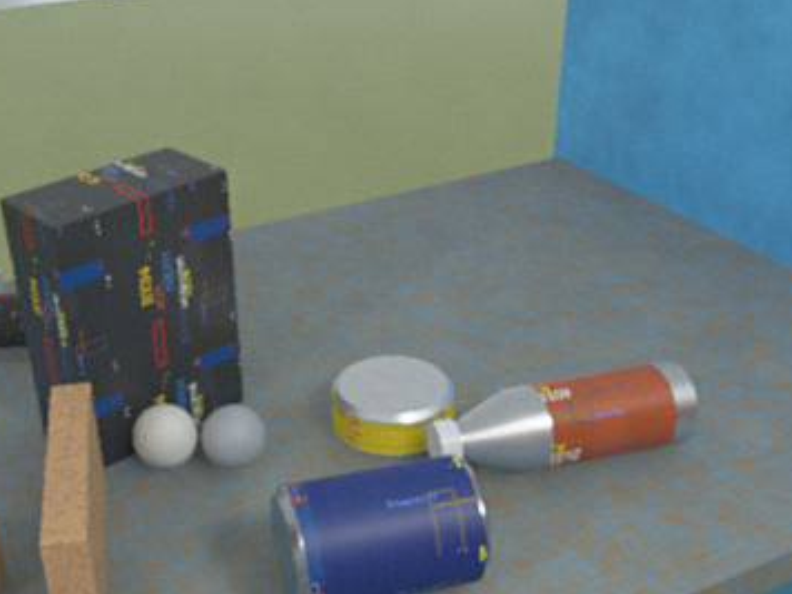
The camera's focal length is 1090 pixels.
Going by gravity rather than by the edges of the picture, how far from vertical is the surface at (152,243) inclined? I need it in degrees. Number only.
0
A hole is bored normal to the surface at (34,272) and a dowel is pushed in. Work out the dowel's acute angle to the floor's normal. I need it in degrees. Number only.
90
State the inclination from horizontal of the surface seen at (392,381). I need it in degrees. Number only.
0
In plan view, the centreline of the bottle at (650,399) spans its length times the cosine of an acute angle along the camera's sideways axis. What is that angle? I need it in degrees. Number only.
19
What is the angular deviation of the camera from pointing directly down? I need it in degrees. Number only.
63
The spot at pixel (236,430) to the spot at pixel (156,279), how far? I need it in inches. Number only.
4.4
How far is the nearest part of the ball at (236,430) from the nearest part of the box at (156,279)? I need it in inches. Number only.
1.4
